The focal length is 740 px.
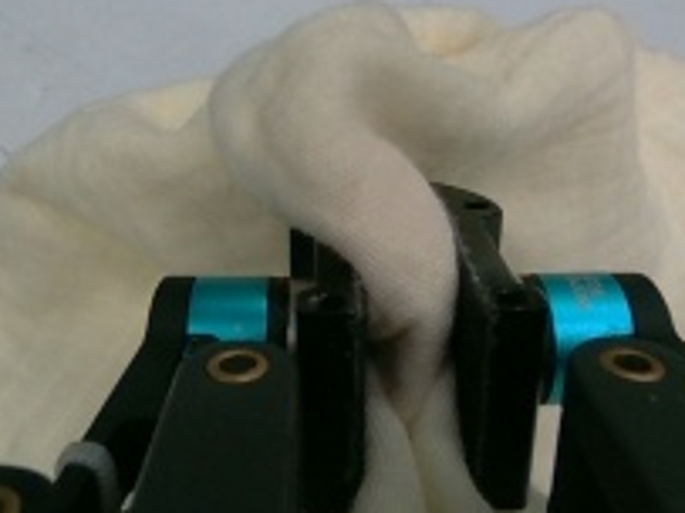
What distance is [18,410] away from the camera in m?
0.17

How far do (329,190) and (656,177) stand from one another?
109mm

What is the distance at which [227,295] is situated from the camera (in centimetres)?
8.7

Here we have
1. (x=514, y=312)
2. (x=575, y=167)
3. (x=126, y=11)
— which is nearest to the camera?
(x=514, y=312)

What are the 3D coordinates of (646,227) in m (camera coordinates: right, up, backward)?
(0.067, 0.006, -0.163)

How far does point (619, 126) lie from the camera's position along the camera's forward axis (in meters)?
0.15

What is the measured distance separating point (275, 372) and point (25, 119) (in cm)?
17.9

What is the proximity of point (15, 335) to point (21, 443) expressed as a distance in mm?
25

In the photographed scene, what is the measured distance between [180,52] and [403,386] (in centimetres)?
16.1

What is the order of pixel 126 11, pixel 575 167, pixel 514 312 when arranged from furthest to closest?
pixel 126 11
pixel 575 167
pixel 514 312

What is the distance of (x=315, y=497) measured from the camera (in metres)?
0.09

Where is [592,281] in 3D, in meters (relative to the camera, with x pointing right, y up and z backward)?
(0.028, -0.003, -0.085)

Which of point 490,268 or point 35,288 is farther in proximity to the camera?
point 35,288

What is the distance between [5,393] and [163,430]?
4.87 inches

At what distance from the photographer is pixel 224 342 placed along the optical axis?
0.245 feet

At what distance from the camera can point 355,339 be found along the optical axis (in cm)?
8.2

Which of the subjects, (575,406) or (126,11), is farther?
(126,11)

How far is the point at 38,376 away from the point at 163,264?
40 millimetres

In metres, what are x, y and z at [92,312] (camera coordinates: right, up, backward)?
(-0.058, -0.013, -0.169)

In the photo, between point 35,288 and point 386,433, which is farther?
point 35,288

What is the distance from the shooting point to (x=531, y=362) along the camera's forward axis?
0.266 feet

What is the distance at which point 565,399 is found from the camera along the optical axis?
74mm

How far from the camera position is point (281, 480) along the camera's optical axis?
0.185ft
